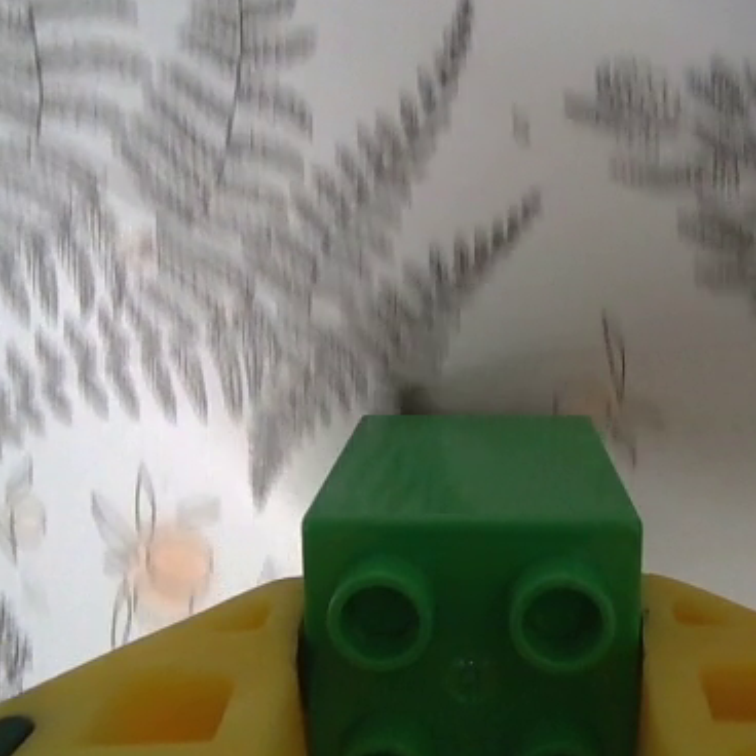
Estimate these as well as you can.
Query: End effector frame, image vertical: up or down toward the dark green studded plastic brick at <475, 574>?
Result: Up
